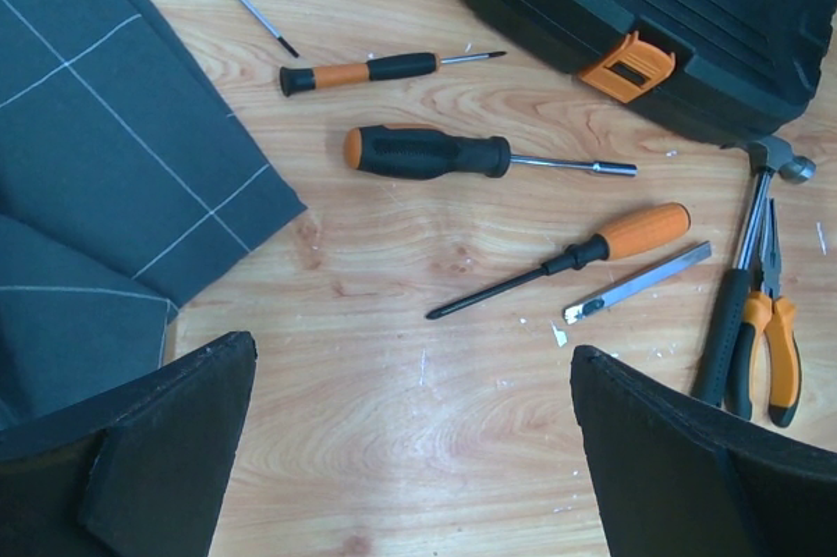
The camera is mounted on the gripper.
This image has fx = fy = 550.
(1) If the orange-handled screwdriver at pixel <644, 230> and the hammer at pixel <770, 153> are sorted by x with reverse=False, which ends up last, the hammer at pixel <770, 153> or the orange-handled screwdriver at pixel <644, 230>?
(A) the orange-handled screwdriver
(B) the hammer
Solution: (B) the hammer
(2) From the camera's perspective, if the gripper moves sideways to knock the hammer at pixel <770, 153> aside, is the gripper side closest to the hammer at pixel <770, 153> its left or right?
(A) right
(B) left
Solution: (A) right
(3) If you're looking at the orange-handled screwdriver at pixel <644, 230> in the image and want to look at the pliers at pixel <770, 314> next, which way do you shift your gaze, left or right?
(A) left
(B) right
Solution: (B) right
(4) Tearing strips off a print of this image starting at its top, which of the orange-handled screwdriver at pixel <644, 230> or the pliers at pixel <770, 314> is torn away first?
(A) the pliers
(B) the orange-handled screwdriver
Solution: (B) the orange-handled screwdriver
